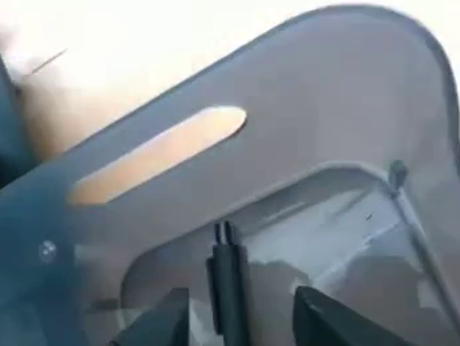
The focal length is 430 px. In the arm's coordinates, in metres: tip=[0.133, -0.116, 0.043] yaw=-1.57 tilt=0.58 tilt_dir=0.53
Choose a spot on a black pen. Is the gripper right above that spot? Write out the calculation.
Black pen: pixel (230, 309)
Going straight down, the gripper lands at: (272, 303)
Error right in the picture ~ -0.013 m
Error up in the picture ~ -0.002 m
Picture right, in the arm's axes = (cos(yaw), sin(yaw)) = (cos(-1.57), sin(-1.57)) = (0.001, -1.000)
Picture up, in the arm's axes = (-sin(yaw), cos(yaw)) = (1.000, 0.001)
Move = error right * picture right + error up * picture up = -0.013 * (0.001, -1.000) + (-0.002) * (1.000, 0.001) = (-0.002, 0.013) m
Target = tip + move = (0.133, -0.116) + (-0.002, 0.013) = (0.131, -0.103) m
Distance to move = sqrt((-0.002)**2 + 0.013**2) = 0.013 m
Lined up (within 0.02 m)? 0.013 < 0.02, so yes
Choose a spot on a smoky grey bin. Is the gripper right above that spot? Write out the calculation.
Smoky grey bin: pixel (404, 242)
Going straight down, the gripper lands at: (272, 303)
Error right in the picture ~ 0.048 m
Error up in the picture ~ 0.021 m
Picture right, in the arm's axes = (cos(yaw), sin(yaw)) = (cos(-1.57), sin(-1.57)) = (0.001, -1.000)
Picture up, in the arm's axes = (-sin(yaw), cos(yaw)) = (1.000, 0.001)
Move = error right * picture right + error up * picture up = 0.048 * (0.001, -1.000) + 0.021 * (1.000, 0.001) = (0.021, -0.048) m
Target = tip + move = (0.133, -0.116) + (0.021, -0.048) = (0.154, -0.164) m
Distance to move = sqrt(0.021**2 + (-0.048)**2) = 0.052 m
Lined up (within 0.02 m)? 0.052 >= 0.02, so no
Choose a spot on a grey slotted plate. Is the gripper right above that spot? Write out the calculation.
Grey slotted plate: pixel (166, 149)
Going straight down, the gripper lands at: (272, 303)
Error right in the picture ~ -0.042 m
Error up in the picture ~ 0.065 m
Picture right, in the arm's axes = (cos(yaw), sin(yaw)) = (cos(-1.57), sin(-1.57)) = (0.001, -1.000)
Picture up, in the arm's axes = (-sin(yaw), cos(yaw)) = (1.000, 0.001)
Move = error right * picture right + error up * picture up = -0.042 * (0.001, -1.000) + 0.065 * (1.000, 0.001) = (0.065, 0.042) m
Target = tip + move = (0.133, -0.116) + (0.065, 0.042) = (0.198, -0.074) m
Distance to move = sqrt(0.065**2 + 0.042**2) = 0.077 m
Lined up (within 0.02 m)? 0.077 >= 0.02, so no
